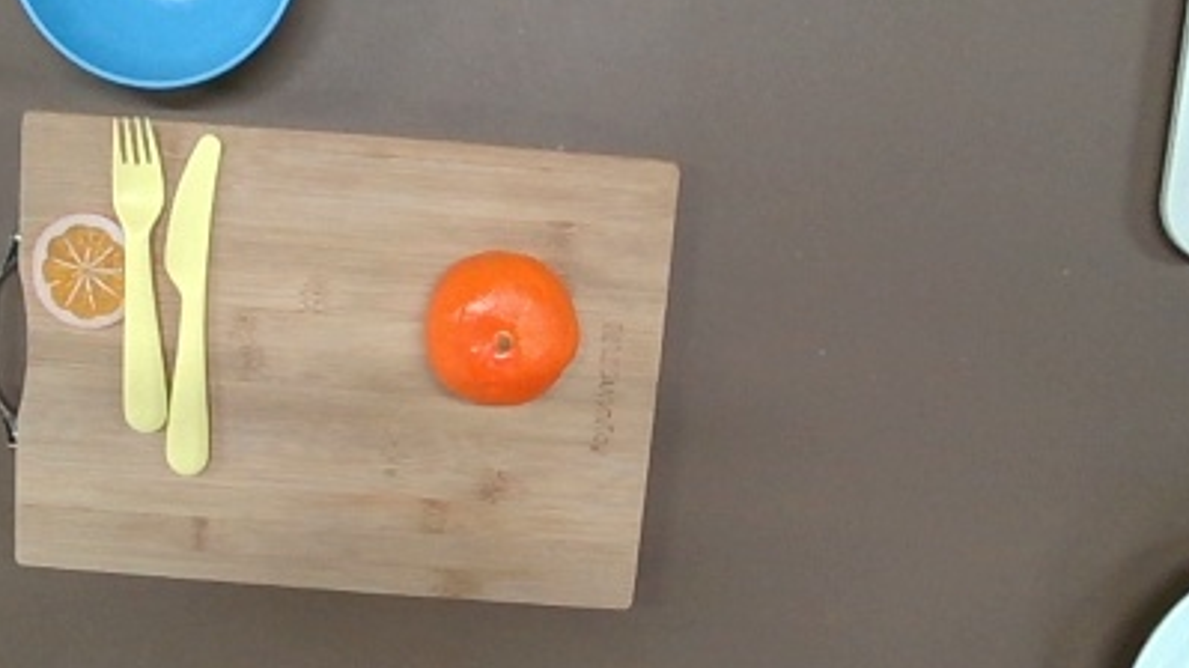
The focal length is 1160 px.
A gripper closing on the orange at pixel (502, 323) needs an opening of about 0.072 meters.
